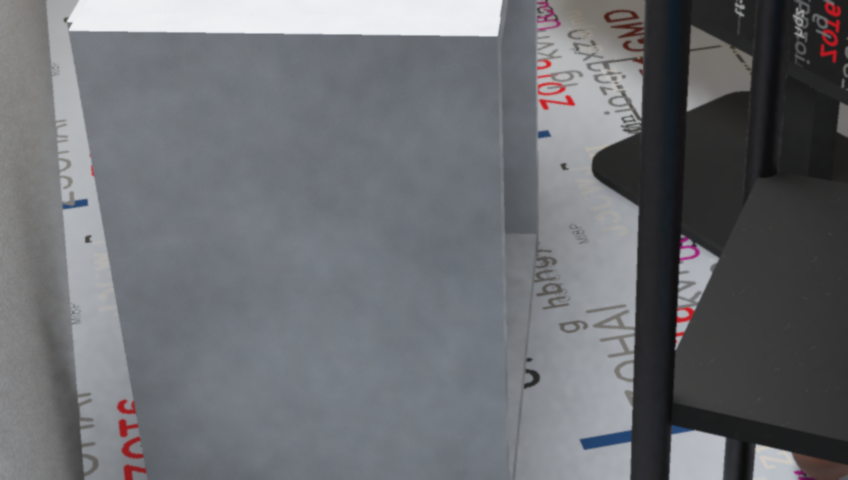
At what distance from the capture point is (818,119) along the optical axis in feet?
3.885

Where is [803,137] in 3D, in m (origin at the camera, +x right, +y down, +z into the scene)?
(0.258, -0.070, 1.195)

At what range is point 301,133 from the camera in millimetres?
817

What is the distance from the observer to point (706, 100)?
1.346m

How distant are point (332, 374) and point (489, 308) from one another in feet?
0.305

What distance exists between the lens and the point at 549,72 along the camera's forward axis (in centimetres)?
139.2

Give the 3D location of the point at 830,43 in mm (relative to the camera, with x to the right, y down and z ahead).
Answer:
(260, -126, 1126)

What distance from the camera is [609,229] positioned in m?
1.208

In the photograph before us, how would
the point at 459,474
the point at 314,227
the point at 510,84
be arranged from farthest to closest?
the point at 510,84 → the point at 459,474 → the point at 314,227

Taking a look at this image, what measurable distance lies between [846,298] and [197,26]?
0.311 m

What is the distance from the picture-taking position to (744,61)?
139.3cm

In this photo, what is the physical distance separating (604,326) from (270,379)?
0.289 meters

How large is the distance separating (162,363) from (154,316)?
30 mm

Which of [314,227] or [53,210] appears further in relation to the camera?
[53,210]

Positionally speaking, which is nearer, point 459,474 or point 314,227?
point 314,227

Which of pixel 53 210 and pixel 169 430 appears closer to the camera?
pixel 169 430

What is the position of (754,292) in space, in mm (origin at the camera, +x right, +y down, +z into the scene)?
(142, 23, 755)

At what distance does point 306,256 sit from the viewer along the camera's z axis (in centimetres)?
85.7

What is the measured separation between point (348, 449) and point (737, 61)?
23.79 inches

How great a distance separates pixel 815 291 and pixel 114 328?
534 millimetres

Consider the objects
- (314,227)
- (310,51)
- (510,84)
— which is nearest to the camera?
(310,51)

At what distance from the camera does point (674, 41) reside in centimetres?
60.1

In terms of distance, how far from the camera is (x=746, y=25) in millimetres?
1186
